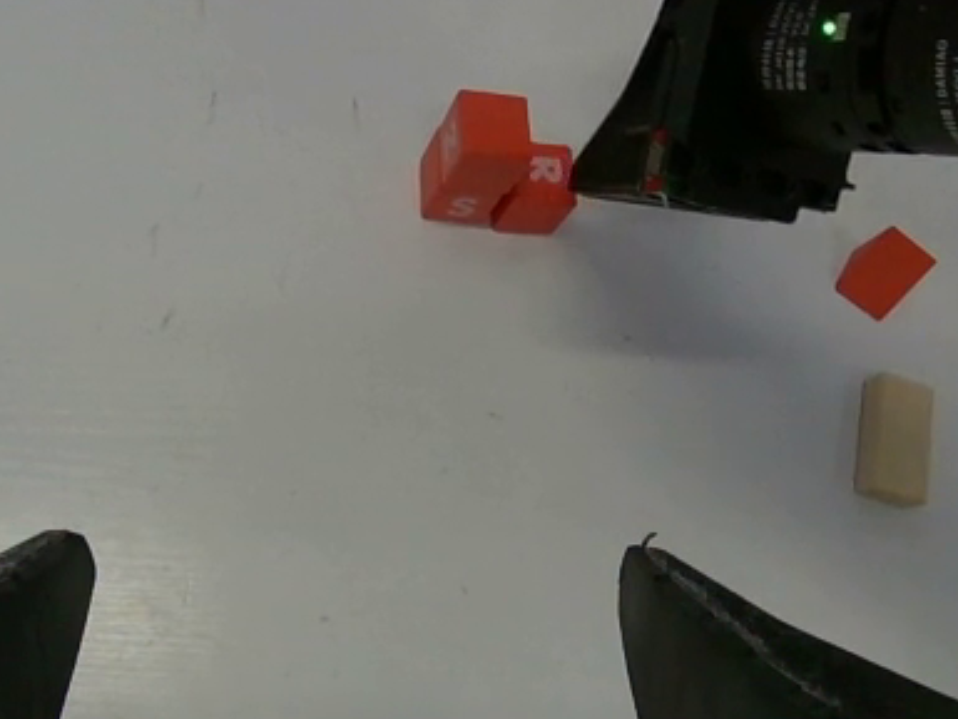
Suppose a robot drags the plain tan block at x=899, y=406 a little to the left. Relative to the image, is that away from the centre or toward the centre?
toward the centre
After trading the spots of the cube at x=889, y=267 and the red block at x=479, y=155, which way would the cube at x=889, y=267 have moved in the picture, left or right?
left
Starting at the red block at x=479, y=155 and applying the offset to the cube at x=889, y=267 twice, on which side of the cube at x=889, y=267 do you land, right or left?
right
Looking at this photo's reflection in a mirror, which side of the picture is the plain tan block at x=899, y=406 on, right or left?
left
